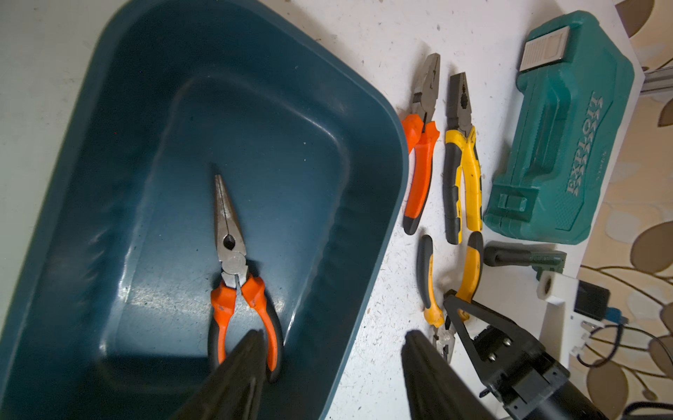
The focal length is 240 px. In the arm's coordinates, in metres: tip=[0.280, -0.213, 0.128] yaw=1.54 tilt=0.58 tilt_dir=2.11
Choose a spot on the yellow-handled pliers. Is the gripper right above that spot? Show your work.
Yellow-handled pliers: at (461, 161)
Where the gripper would land: (270, 252)
Gap right in the image ≈ 0.207 m
Gap up in the image ≈ 0.069 m
Image right, in the arm's axes = (cos(yaw), sin(yaw)) = (cos(1.54), sin(1.54)) = (0.031, 1.000)
Image up, in the arm's axes = (-sin(yaw), cos(yaw)) = (-1.000, 0.031)
Move = gap right × image right + gap up × image up = 0.207 × (0.031, 1.000) + 0.069 × (-1.000, 0.031) = (-0.063, 0.209) m
Target = tip + move = (0.280, -0.213) + (-0.063, 0.209) = (0.217, -0.004) m
Distance to move = √((-0.063)² + 0.209²) = 0.218 m
Lined up (within 0.02 m)? 0.218 ≥ 0.02, so no
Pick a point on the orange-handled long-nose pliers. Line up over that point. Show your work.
Orange-handled long-nose pliers: at (421, 133)
Where the gripper would land: (270, 252)
Gap right in the image ≈ 0.147 m
Gap up in the image ≈ 0.094 m
Image right, in the arm's axes = (cos(yaw), sin(yaw)) = (cos(1.54), sin(1.54)) = (0.031, 1.000)
Image up, in the arm's axes = (-sin(yaw), cos(yaw)) = (-1.000, 0.031)
Move = gap right × image right + gap up × image up = 0.147 × (0.031, 1.000) + 0.094 × (-1.000, 0.031) = (-0.089, 0.150) m
Target = tip + move = (0.280, -0.213) + (-0.089, 0.150) = (0.191, -0.063) m
Distance to move = √((-0.089)² + 0.150²) = 0.174 m
Lined up already (within 0.02 m)? 0.174 ≥ 0.02, so no
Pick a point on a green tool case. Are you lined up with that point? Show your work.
Green tool case: at (576, 91)
Where the gripper would land: (270, 252)
Gap right in the image ≈ 0.337 m
Gap up in the image ≈ 0.142 m
Image right, in the arm's axes = (cos(yaw), sin(yaw)) = (cos(1.54), sin(1.54)) = (0.031, 1.000)
Image up, in the arm's axes = (-sin(yaw), cos(yaw)) = (-1.000, 0.031)
Move = gap right × image right + gap up × image up = 0.337 × (0.031, 1.000) + 0.142 × (-1.000, 0.031) = (-0.132, 0.341) m
Target = tip + move = (0.280, -0.213) + (-0.132, 0.341) = (0.148, 0.128) m
Distance to move = √((-0.132)² + 0.341²) = 0.366 m
Lined up (within 0.02 m)? 0.366 ≥ 0.02, so no
